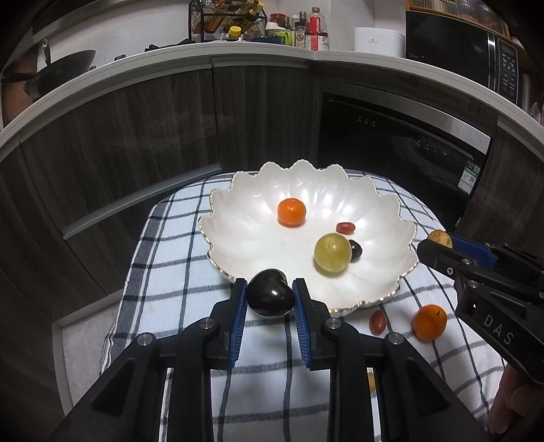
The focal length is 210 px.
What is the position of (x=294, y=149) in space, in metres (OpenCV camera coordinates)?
(0.101, -0.324, 0.771)

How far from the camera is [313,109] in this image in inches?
27.25

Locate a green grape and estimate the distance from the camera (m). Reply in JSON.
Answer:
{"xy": [332, 252], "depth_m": 0.233}

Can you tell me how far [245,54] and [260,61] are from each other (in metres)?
0.060

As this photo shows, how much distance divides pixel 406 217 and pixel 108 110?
720 mm

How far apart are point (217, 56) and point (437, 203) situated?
74.4 centimetres

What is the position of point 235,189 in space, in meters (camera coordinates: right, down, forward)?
(-0.052, -0.064, 0.315)

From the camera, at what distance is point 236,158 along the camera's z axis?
0.656m

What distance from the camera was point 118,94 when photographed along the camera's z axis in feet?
1.074

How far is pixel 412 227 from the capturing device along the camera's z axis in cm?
23.2

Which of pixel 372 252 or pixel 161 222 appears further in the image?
pixel 161 222

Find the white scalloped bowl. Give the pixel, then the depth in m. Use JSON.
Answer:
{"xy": [238, 238], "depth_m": 0.288}

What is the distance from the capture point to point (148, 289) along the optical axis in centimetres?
23.5

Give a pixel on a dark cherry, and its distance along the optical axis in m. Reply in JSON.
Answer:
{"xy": [355, 251], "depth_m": 0.259}

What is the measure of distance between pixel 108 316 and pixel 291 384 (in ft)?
2.869

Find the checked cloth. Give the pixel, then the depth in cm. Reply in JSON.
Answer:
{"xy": [163, 272], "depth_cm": 25.7}

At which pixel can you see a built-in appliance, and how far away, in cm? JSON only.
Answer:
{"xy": [401, 143], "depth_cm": 47.9}

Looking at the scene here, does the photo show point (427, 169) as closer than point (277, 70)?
Yes

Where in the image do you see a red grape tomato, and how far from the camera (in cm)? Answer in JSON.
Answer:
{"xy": [345, 228], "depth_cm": 30.3}

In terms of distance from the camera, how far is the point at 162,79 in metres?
0.372

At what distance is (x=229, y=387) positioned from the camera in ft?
0.517

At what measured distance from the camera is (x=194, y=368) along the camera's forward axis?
2.01 inches

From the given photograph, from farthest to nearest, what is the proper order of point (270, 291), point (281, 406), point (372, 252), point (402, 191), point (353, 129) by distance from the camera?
point (353, 129) → point (402, 191) → point (372, 252) → point (281, 406) → point (270, 291)
